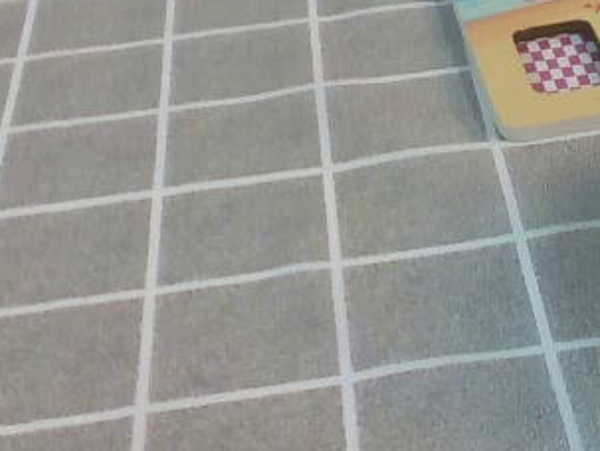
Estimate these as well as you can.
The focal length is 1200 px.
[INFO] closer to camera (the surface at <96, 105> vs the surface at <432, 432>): The surface at <432, 432>.
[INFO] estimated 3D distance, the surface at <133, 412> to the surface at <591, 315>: 4.3 in.
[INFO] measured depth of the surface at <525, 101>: 13.3 in.
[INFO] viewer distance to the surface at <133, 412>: 11.1 in.
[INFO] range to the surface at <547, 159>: 12.7 in.
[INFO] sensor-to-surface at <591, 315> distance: 11.0 in.
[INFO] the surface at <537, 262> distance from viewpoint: 11.6 in.
